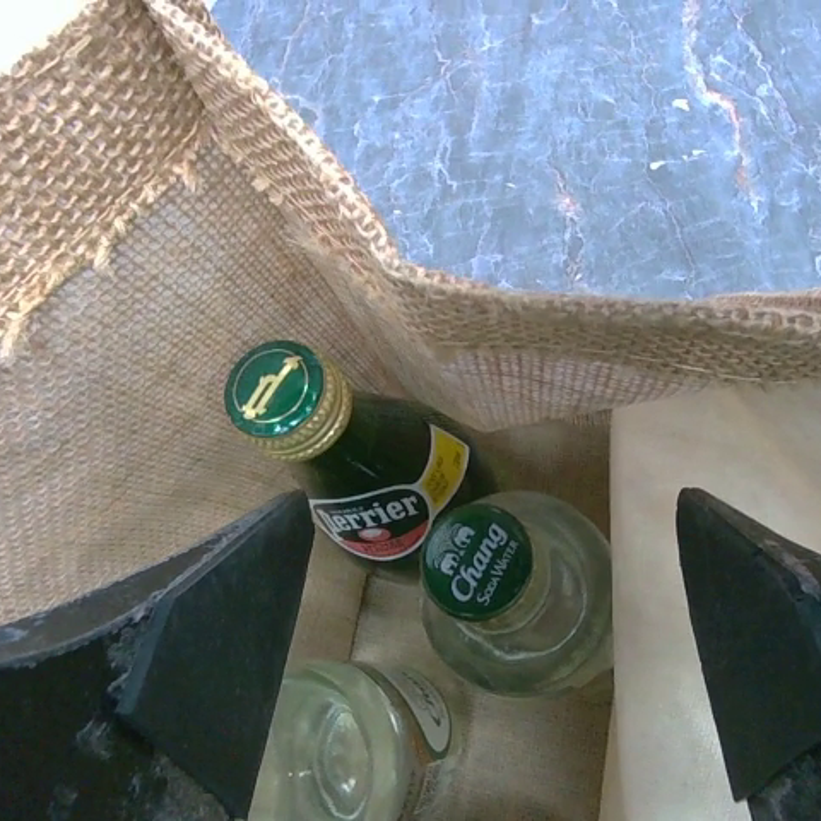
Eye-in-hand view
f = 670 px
Given a maximum fingertip travel of 5 centimeters, is the canvas bag near column 100, row 378 out of reach of the gripper?
(a) Yes (b) No
a
In this image, would the canvas bag near column 100, row 378 be right or left of the Chang bottle near column 478, row 561?
(a) right (b) left
b
In image coordinates, must the canvas bag near column 100, row 378 move up or down to reach the Chang bottle near column 478, row 561?
(a) up (b) down
b
